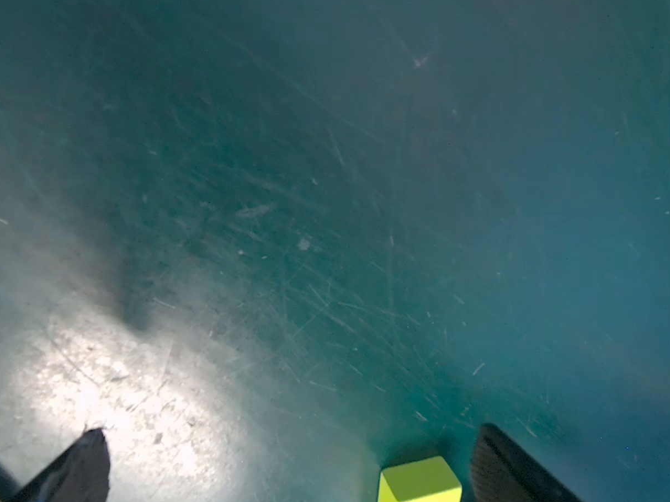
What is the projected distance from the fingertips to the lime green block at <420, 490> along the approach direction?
2.3 cm forward.
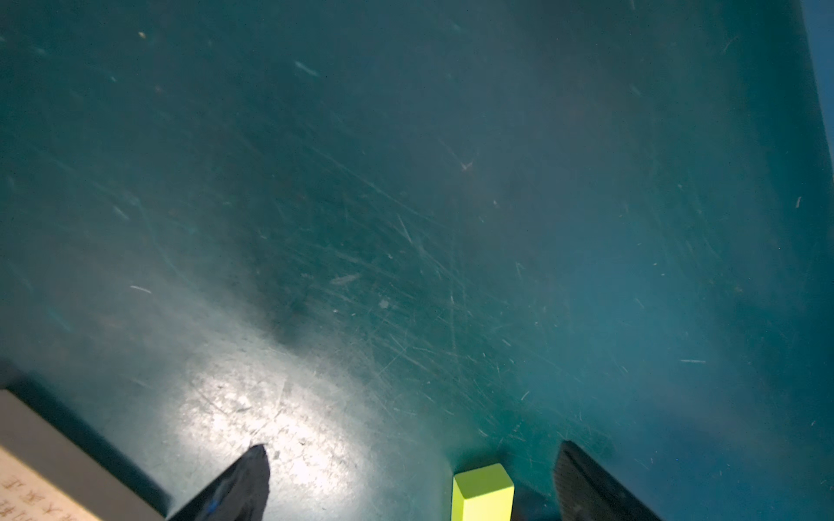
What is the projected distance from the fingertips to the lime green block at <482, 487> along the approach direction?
2.7 cm forward.
